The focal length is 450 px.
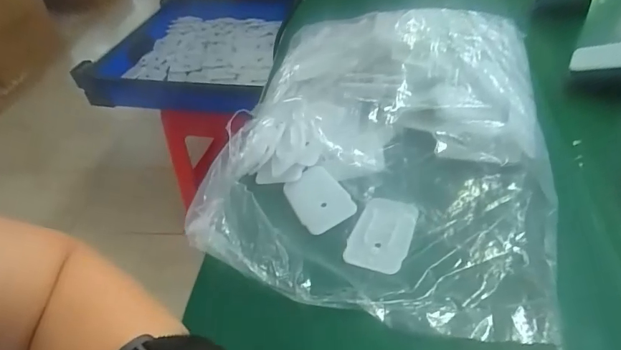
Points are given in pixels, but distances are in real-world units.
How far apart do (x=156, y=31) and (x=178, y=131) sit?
34.1 cm

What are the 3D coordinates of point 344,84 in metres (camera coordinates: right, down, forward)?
(0.033, -0.087, 0.434)

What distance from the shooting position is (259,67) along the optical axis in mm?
992

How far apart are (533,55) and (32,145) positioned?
206.4 cm

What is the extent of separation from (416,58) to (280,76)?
14.6cm

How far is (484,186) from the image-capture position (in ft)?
1.182

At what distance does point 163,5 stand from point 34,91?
3.749 ft

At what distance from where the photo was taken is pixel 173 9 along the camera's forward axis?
1.144 meters

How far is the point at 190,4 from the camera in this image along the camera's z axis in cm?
113.1

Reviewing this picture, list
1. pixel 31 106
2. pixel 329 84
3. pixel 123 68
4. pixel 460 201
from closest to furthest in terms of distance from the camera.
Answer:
pixel 460 201
pixel 329 84
pixel 123 68
pixel 31 106

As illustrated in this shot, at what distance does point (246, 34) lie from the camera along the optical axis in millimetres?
1104

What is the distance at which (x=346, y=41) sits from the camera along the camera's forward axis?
1.517 ft

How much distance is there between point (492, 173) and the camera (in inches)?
14.31

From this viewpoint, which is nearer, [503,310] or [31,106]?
[503,310]

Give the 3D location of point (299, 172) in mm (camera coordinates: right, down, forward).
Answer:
(-10, -2, 395)

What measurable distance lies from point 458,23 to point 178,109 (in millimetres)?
670

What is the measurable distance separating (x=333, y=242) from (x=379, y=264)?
41mm

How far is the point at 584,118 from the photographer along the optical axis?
413 millimetres

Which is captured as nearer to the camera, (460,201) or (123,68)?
(460,201)

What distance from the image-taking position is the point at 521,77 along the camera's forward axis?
0.412 m

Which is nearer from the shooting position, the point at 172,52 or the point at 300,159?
the point at 300,159

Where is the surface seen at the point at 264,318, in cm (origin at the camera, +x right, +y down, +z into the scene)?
(-4.9, 15.3, 47.7)

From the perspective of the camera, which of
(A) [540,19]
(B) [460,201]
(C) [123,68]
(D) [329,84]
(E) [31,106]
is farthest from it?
(E) [31,106]
